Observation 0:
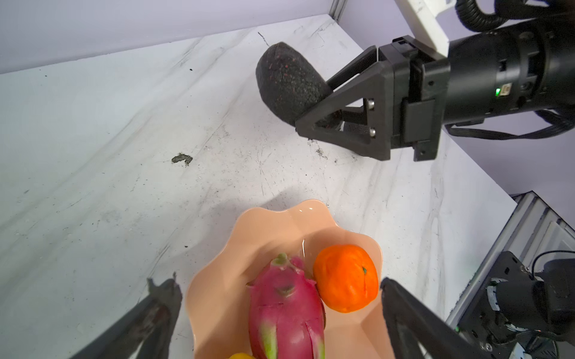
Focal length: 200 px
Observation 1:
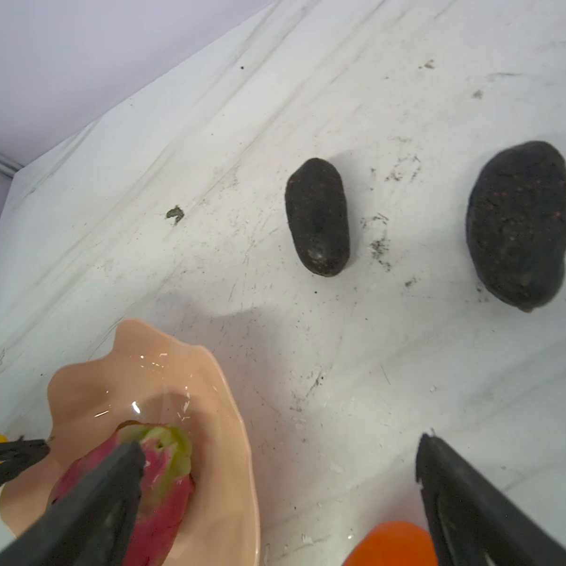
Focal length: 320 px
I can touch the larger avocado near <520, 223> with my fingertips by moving 13.4 cm to the right, 3.3 cm up and 10.1 cm forward.
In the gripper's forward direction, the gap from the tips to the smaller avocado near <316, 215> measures 16.9 cm.
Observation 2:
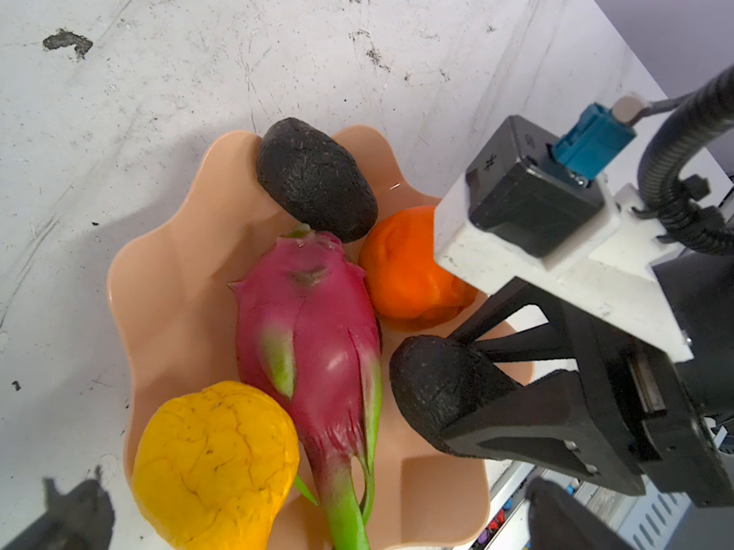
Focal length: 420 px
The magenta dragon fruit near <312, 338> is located 11.7 cm from the end effector's fingertips.
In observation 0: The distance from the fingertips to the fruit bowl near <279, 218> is 18.6 cm.
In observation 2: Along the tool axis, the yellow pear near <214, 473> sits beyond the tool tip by 4.8 cm.
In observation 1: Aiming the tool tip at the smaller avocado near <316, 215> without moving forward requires 3.3 cm to the right and 1.7 cm up.
